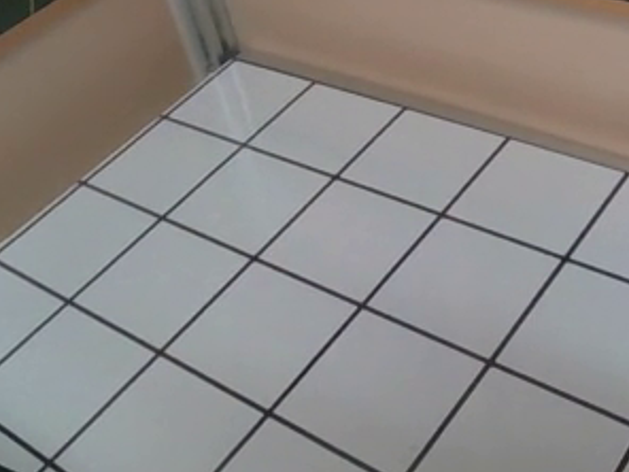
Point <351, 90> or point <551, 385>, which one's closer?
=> Point <551, 385>.
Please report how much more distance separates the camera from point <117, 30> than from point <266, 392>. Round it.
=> Approx. 28cm.
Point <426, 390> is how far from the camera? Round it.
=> Approx. 51cm.
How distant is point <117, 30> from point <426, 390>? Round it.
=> Approx. 48cm.
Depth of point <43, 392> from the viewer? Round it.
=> Approx. 57cm.
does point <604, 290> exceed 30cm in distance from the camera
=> Yes.
